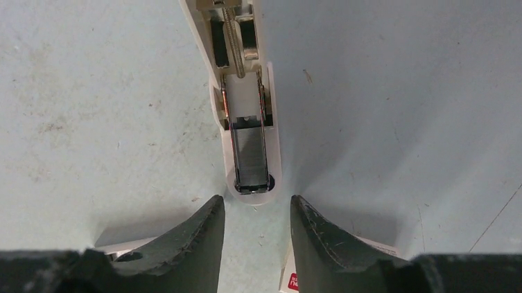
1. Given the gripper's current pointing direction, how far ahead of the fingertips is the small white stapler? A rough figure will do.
About 1 inch along the axis.
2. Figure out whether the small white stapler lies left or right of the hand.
Confirmed: left.
